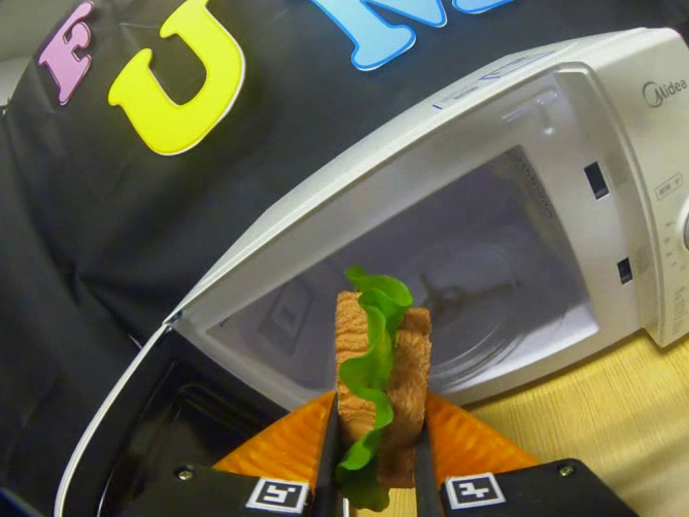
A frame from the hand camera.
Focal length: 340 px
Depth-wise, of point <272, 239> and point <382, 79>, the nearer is point <272, 239>.
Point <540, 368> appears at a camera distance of 21.9 centimetres.
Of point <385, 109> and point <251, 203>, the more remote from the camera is point <251, 203>.
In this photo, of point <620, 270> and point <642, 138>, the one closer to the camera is point <642, 138>.
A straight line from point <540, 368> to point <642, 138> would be 20.8 centimetres long.
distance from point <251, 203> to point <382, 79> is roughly 31.0 centimetres
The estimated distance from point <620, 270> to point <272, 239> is 21.5 centimetres.
